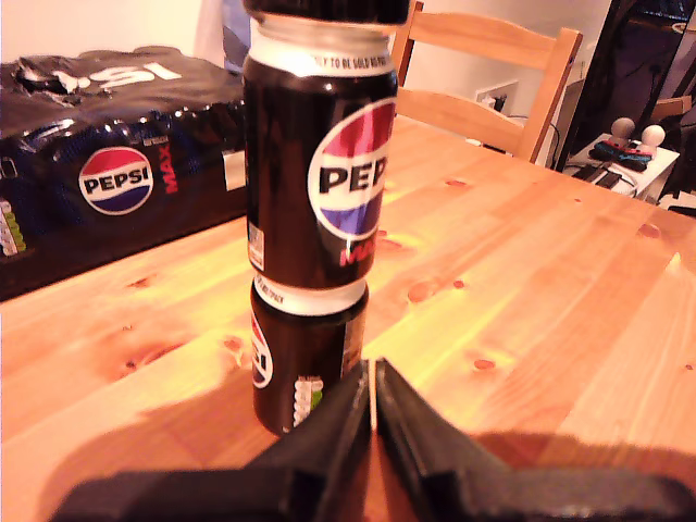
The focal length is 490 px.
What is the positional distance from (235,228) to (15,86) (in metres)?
0.242

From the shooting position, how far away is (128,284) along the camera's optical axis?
16.32 inches

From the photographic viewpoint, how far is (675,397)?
362 mm

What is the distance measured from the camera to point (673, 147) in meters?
2.296

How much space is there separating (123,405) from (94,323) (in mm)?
89

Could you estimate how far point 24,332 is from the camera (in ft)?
1.176

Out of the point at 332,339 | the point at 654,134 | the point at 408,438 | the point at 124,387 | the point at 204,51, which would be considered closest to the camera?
the point at 408,438

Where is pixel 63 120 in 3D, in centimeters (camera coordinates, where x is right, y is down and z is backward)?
(-22.5, -11.3, -38.1)

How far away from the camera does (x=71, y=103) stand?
420 millimetres

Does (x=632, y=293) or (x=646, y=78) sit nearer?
(x=632, y=293)

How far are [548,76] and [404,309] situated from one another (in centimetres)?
54.5

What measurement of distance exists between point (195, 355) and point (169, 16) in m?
0.529

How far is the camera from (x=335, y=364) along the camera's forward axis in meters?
0.267

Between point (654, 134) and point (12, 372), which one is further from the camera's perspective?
point (654, 134)

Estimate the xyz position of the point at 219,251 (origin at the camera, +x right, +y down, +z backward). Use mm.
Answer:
(-130, -15, -467)

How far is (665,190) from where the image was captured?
8.129 feet

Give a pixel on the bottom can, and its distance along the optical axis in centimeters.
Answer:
(300, 364), 26.0 centimeters

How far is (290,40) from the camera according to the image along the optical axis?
179mm
